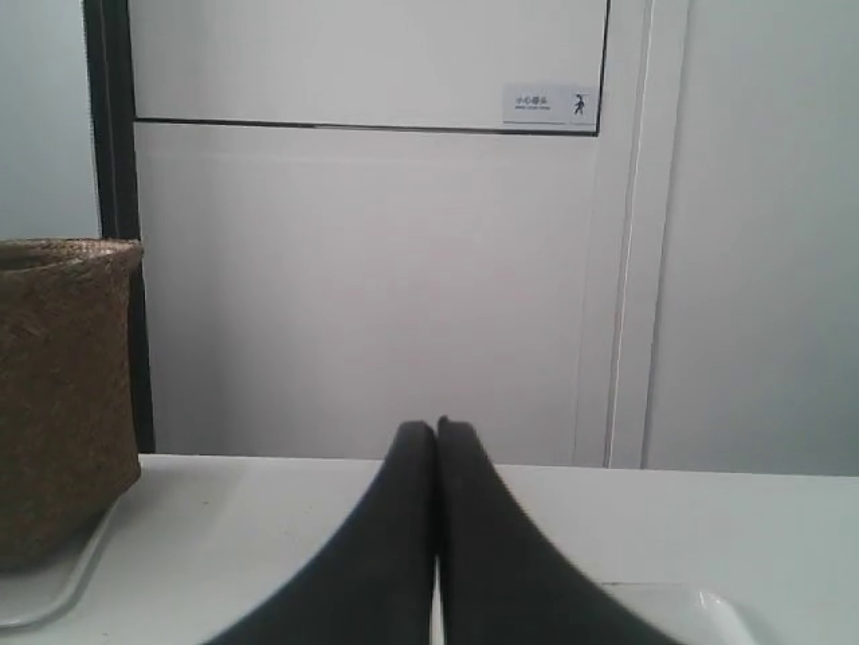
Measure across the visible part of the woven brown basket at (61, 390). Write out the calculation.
True span: about 27.0 cm
Edges: (71, 239), (71, 538)
Apparent span = 538 - 239 = 299 px
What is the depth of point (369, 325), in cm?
110.1
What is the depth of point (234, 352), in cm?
113.7
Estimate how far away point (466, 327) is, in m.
1.09
